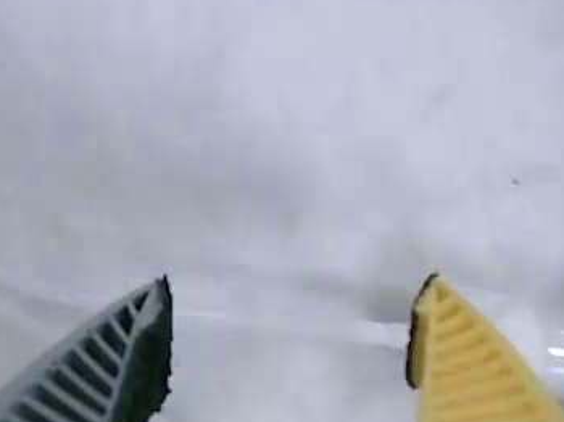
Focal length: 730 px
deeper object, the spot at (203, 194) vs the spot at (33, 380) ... spot at (203, 194)
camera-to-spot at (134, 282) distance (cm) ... 15
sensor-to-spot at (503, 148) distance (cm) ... 16
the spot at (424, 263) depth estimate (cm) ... 16
